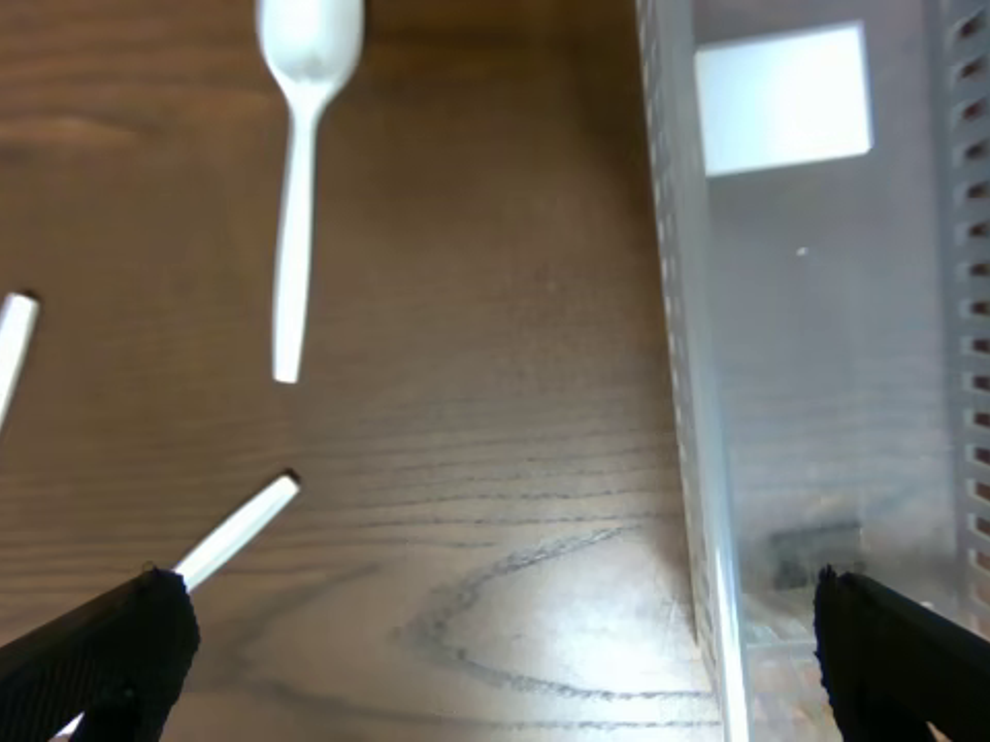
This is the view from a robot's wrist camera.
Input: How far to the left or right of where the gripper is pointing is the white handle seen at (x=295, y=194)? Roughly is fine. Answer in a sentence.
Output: Relative to the jaws, the side-to-side position of the white handle seen at (x=295, y=194) is 3 inches left.
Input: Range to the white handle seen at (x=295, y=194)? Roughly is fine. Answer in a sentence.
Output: The distance from the camera to the white handle seen at (x=295, y=194) comes out to 10 inches.
